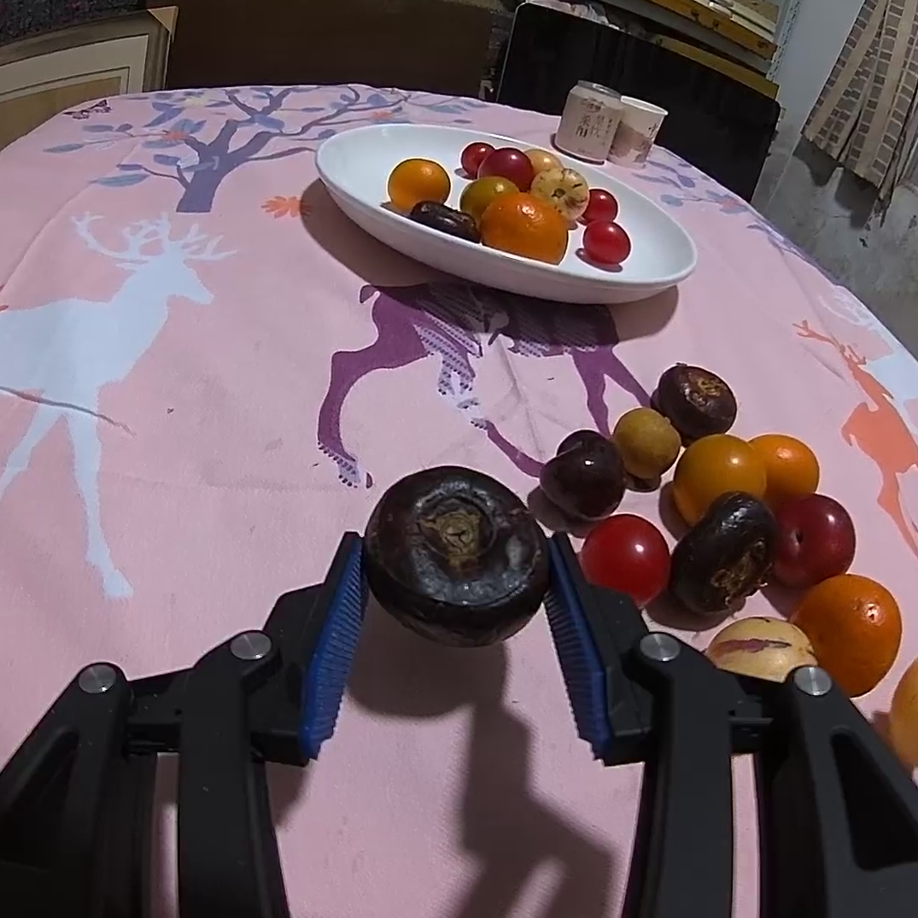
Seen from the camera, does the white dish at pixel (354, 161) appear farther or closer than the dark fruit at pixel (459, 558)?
Farther.

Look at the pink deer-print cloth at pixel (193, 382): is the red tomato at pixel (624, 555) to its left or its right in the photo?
Right.

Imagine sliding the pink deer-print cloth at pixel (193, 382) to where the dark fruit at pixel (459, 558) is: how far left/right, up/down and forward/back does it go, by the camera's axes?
Right: 100 millimetres; down: 43 millimetres; back: 77 millimetres.

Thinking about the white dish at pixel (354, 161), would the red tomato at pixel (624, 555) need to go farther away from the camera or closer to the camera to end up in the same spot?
Farther.

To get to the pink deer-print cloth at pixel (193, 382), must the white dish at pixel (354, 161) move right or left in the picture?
Left.

